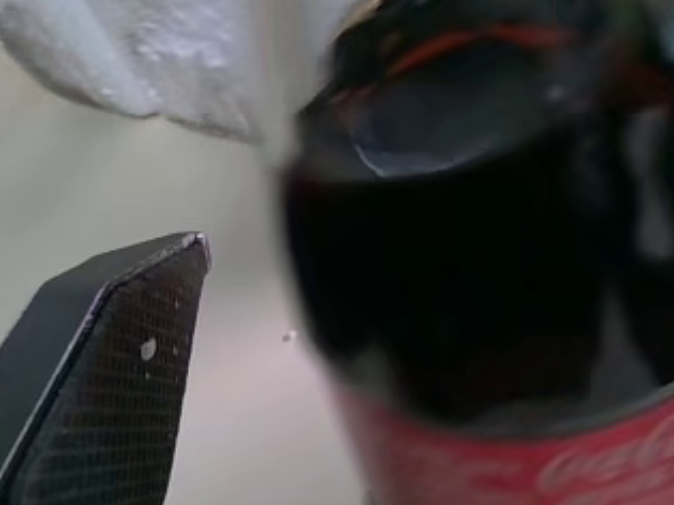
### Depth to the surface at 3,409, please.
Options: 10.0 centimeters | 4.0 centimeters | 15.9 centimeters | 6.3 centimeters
6.3 centimeters

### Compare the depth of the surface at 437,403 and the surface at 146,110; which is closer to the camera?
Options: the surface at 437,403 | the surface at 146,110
the surface at 437,403

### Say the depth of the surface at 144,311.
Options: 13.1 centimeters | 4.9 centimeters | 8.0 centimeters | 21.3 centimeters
8.0 centimeters

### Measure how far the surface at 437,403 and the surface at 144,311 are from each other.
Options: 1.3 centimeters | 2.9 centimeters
2.9 centimeters

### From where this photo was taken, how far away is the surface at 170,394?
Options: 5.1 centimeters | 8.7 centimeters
8.7 centimeters

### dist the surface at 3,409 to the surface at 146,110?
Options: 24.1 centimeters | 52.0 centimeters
24.1 centimeters

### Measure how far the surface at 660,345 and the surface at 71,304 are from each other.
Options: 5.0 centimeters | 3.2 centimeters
5.0 centimeters

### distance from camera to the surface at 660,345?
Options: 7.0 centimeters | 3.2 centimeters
7.0 centimeters

